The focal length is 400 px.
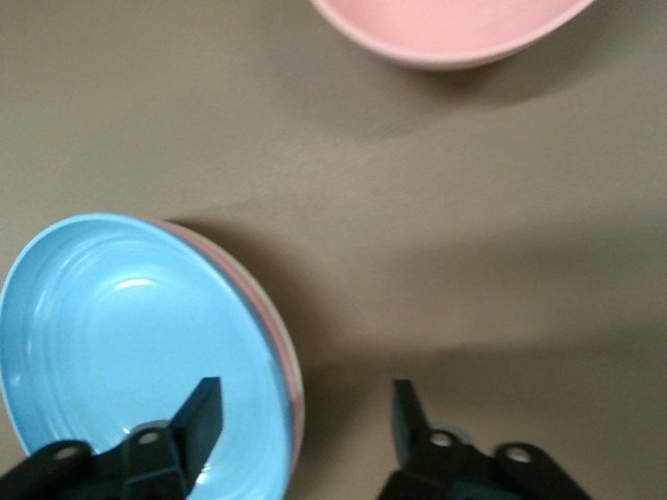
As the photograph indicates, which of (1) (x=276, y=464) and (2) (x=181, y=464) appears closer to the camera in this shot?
(2) (x=181, y=464)

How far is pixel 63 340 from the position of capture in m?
0.248

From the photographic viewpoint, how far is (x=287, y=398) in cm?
18.5

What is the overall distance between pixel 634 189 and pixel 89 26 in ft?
1.051

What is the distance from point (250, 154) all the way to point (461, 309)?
0.145 metres

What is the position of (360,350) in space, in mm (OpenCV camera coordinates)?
(14, 56, 228)

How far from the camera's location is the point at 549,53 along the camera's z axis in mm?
193

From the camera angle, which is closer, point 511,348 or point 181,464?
point 181,464

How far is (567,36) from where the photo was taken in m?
0.190

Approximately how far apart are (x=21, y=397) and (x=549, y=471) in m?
0.286

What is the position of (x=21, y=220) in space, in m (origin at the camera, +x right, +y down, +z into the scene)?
(-0.216, -0.022, 0.273)

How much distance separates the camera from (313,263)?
229 mm

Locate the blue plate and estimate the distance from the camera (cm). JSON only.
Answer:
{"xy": [125, 333], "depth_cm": 24.7}

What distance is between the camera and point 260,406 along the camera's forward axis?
0.723ft

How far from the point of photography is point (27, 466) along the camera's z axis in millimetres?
100

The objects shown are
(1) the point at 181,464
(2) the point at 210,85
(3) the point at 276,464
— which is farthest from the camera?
(2) the point at 210,85

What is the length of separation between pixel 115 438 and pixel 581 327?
28.0cm

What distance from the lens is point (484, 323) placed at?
0.693ft
